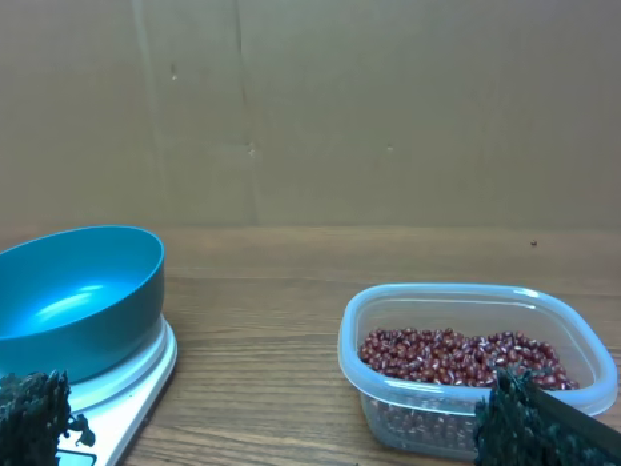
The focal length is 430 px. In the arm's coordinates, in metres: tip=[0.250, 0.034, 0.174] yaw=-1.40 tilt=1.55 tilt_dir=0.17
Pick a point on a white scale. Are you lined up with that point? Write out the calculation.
White scale: pixel (113, 398)
Where the gripper would land if lowered straight down: below the image
Offset right in the image ≈ -0.135 m
Offset up in the image ≈ 0.162 m
Image right, in the arm's axes = (cos(yaw), sin(yaw)) = (cos(-1.40), sin(-1.40)) = (0.170, -0.985)
Image up, in the arm's axes = (-sin(yaw), cos(yaw)) = (0.985, 0.170)
Move = offset right × image right + offset up × image up = -0.135 × (0.170, -0.985) + 0.162 × (0.985, 0.170) = (0.137, 0.161) m
Target = tip + move = (0.250, 0.034) + (0.137, 0.161) = (0.387, 0.195) m
Distance to move = √(0.137² + 0.161²) = 0.211 m
Lined up (within 0.02 m)? 0.211 ≥ 0.02, so no
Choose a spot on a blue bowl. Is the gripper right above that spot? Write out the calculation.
Blue bowl: pixel (53, 306)
Where the gripper would land if lowered straight down: below the image
Offset right in the image ≈ -0.222 m
Offset up in the image ≈ 0.259 m
Image right, in the arm's axes = (cos(yaw), sin(yaw)) = (cos(-1.40), sin(-1.40)) = (0.170, -0.985)
Image up, in the arm's axes = (-sin(yaw), cos(yaw)) = (0.985, 0.170)
Move = offset right × image right + offset up × image up = -0.222 × (0.170, -0.985) + 0.259 × (0.985, 0.170) = (0.217, 0.263) m
Target = tip + move = (0.250, 0.034) + (0.217, 0.263) = (0.467, 0.297) m
Distance to move = √(0.217² + 0.263²) = 0.341 m
Lined up (within 0.02 m)? 0.341 ≥ 0.02, so no
